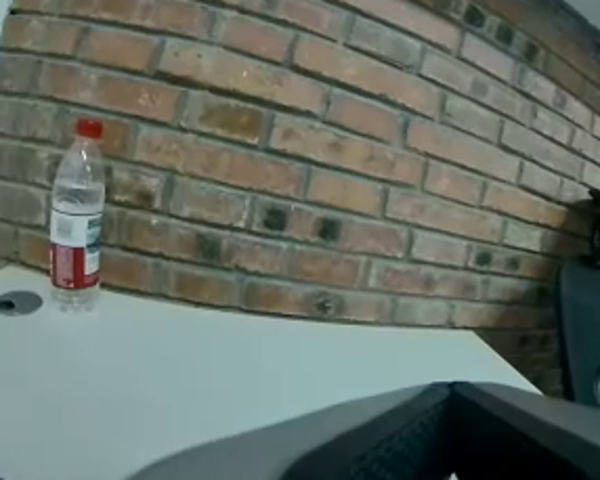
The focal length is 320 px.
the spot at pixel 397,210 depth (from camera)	478 millimeters
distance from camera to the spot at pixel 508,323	540 millimeters
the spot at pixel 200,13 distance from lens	409 millimeters
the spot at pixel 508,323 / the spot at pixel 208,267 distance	566 millimeters
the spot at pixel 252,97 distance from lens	437 millimeters
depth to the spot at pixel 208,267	486 millimeters
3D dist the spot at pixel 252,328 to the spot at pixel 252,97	316 millimeters
